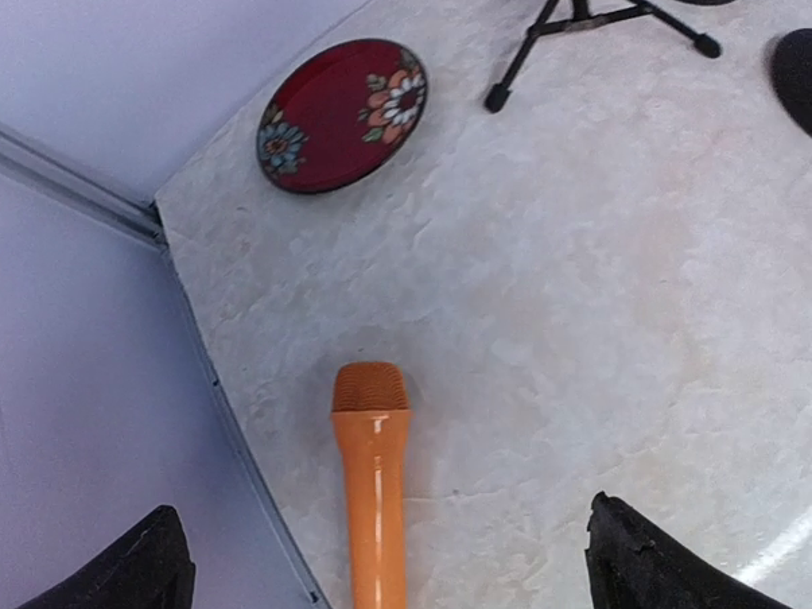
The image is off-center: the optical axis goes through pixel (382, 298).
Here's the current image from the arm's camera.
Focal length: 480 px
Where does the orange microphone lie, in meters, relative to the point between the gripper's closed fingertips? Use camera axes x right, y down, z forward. (-0.008, 0.014, 0.167)
